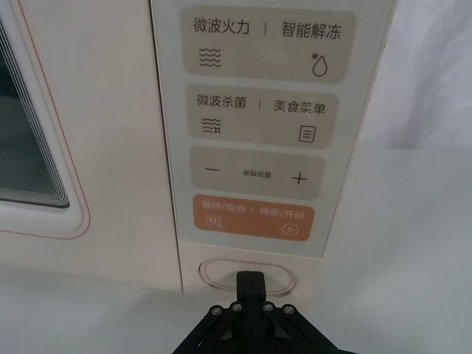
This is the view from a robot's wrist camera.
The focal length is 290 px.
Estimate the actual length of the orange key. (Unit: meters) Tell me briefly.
Roughly 0.06 meters at its longest.
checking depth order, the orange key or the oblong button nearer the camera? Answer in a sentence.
Pretty sure it's the orange key.
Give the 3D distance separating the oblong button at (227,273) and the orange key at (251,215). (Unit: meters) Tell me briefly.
Around 0.05 meters.
